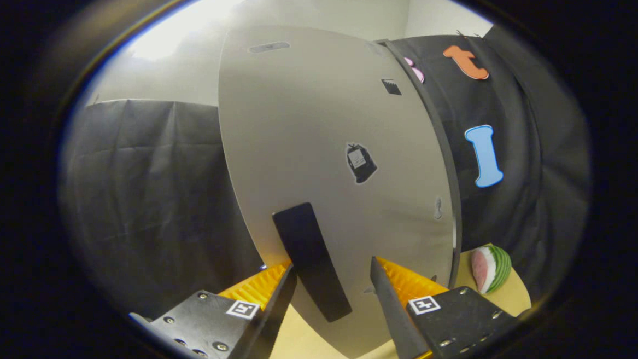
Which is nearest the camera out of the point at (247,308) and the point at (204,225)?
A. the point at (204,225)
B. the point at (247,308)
B.
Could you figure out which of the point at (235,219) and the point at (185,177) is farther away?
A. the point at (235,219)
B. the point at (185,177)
A.
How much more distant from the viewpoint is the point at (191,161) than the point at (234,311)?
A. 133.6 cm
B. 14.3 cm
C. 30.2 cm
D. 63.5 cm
D.
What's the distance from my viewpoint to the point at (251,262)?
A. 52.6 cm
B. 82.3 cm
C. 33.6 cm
B.
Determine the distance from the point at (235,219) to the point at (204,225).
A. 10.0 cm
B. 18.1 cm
B.
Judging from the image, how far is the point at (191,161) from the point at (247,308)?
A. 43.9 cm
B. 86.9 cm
B.
